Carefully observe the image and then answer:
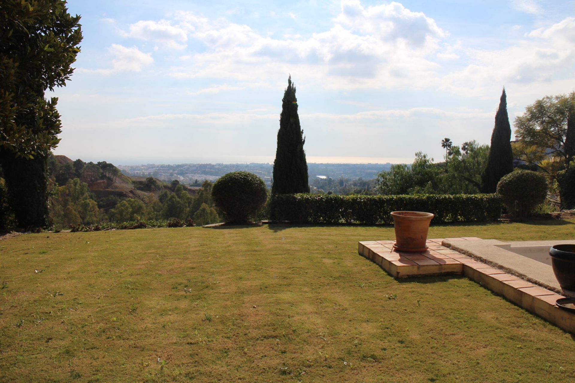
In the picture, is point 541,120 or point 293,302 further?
point 541,120

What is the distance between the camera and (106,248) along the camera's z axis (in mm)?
7227

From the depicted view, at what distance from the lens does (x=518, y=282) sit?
4.43 meters

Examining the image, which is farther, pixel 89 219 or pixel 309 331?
pixel 89 219

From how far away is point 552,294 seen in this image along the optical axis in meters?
3.97

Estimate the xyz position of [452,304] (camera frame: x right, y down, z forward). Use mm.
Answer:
(2094, 1442, 4250)

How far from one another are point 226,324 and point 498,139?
19.1 m

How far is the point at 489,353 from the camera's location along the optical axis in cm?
319

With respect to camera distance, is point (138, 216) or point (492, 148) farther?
point (138, 216)

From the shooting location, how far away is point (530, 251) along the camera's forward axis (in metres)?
5.93

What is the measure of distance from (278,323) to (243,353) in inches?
25.7

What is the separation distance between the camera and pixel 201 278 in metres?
5.26

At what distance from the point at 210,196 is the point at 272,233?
3322mm

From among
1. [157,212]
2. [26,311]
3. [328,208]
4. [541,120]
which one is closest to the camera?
[26,311]

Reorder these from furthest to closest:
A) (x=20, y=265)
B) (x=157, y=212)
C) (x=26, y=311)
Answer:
1. (x=157, y=212)
2. (x=20, y=265)
3. (x=26, y=311)

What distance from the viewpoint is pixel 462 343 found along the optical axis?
3369 millimetres

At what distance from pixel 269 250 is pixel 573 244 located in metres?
4.85

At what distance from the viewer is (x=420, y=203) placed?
11797mm

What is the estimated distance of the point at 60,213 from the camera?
105ft

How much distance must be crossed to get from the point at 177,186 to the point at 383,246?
131 ft

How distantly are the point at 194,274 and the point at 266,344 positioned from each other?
2502 mm

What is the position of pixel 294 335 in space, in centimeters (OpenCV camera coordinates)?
(7, 151, 352)

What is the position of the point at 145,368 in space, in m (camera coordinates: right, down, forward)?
(-1.26, 1.58, 2.97)
